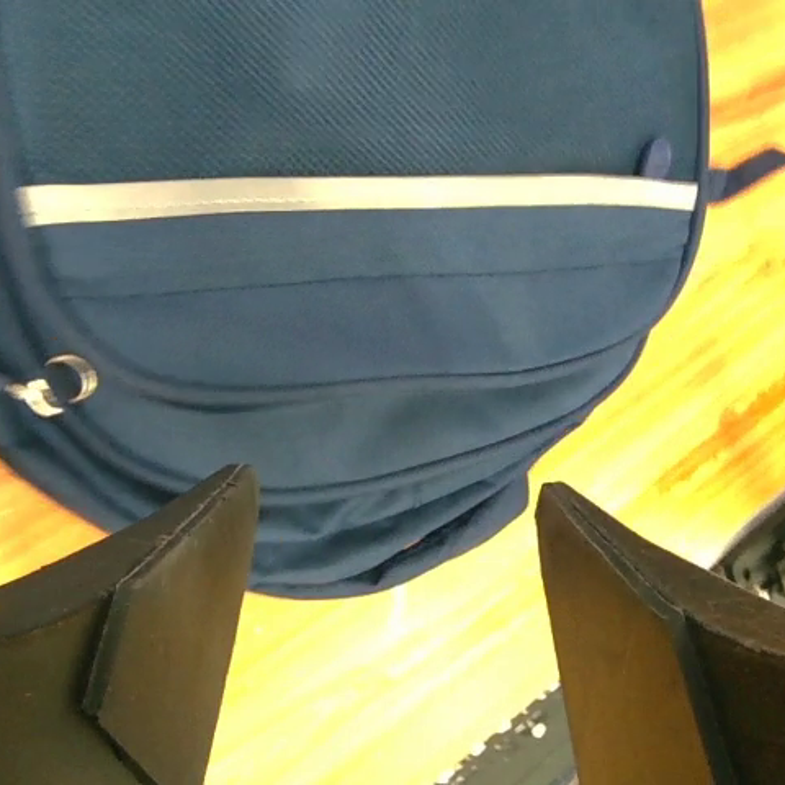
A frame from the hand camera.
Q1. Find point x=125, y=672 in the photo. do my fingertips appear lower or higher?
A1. higher

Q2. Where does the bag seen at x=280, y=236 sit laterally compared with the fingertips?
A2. 3 cm left

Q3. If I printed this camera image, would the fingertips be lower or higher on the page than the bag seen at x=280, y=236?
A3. lower

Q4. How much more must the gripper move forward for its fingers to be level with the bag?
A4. roughly 8 cm

